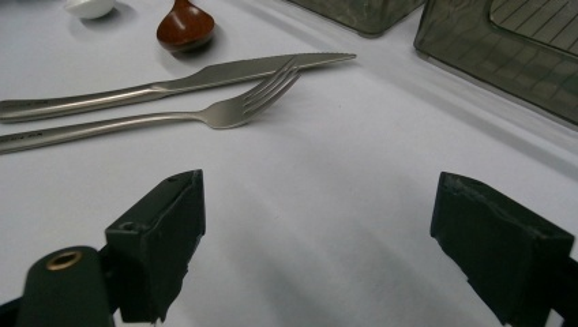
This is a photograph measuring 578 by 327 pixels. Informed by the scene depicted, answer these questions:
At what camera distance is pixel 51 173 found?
15.9cm

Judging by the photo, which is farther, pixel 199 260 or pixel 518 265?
pixel 199 260

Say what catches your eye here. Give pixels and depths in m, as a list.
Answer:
- brown wooden spoon (186,27): 0.206 m
- steel knife (206,76): 0.187 m

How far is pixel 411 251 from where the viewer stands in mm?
118

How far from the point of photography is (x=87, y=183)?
152mm

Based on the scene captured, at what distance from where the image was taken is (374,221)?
127 mm

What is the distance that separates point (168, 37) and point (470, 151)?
19.9 cm

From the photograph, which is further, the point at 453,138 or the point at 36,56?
the point at 36,56

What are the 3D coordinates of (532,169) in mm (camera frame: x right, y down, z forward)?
(111, 3, 134)

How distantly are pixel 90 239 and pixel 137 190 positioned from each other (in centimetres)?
2.9

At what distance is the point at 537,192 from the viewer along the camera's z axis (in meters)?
0.127

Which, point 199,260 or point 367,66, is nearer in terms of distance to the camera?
point 199,260

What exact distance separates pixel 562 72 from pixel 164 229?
177 millimetres

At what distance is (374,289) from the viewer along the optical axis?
0.111 meters

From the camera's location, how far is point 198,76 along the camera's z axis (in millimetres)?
188

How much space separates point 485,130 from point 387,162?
0.181 feet

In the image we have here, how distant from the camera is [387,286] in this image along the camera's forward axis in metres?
0.111

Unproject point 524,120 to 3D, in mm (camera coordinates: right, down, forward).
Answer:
(121, -22, 151)
